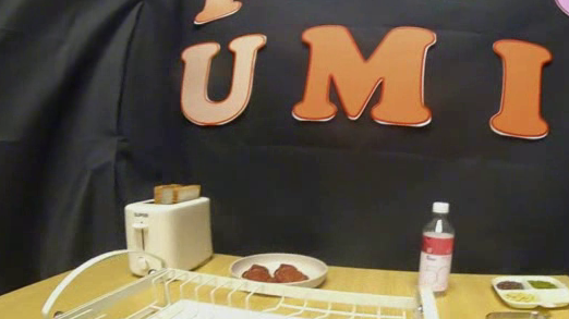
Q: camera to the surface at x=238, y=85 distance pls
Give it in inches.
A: approx. 39.6 inches
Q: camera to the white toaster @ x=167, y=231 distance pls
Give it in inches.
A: approx. 25.5 inches
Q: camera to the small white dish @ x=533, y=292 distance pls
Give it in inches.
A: approx. 19.3 inches
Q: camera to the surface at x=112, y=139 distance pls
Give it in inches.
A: approx. 42.7 inches
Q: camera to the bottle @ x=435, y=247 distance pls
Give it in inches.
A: approx. 22.2 inches
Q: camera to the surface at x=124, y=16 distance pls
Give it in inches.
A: approx. 44.3 inches
